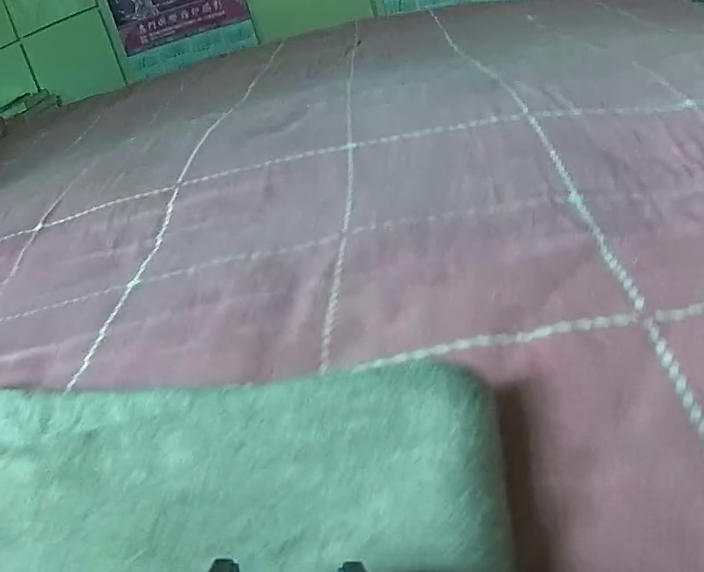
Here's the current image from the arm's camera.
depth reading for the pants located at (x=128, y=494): 24.1 centimetres.
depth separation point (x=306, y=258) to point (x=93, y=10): 131.0 centimetres.
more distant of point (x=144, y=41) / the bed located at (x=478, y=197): Point (x=144, y=41).
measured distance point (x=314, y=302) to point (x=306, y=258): 5.7 centimetres.
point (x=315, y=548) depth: 19.5 centimetres.
